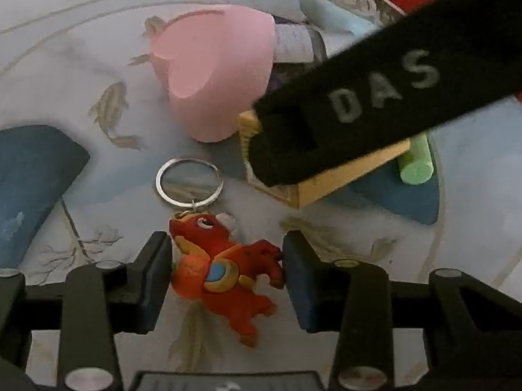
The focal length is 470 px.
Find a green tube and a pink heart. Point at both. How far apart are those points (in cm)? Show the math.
Green tube: pixel (416, 167), depth ≈ 20.5 cm
Pink heart: pixel (212, 58), depth ≈ 20.3 cm
Gap across the image ≈ 10.7 cm
Depth gap = 20.5 - 20.3 = 0.2 cm
Total distance = √(gap across the image² + depth gap²) = √(10.7² + 0.2²) = 10.7 cm
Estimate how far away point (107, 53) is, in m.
0.27
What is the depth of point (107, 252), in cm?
17.8
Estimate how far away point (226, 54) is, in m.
0.20
